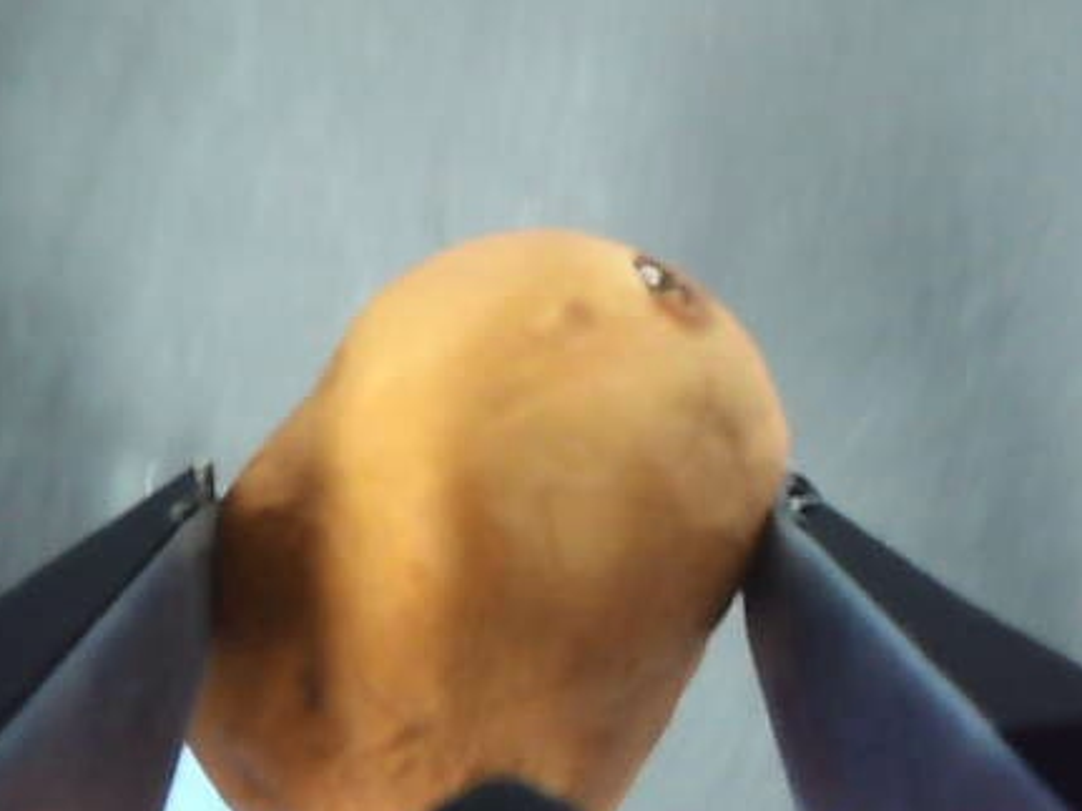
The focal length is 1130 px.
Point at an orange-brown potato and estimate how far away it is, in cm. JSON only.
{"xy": [490, 541], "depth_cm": 9.9}
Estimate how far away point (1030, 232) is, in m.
0.543
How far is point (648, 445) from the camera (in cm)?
10.5
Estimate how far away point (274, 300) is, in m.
0.502
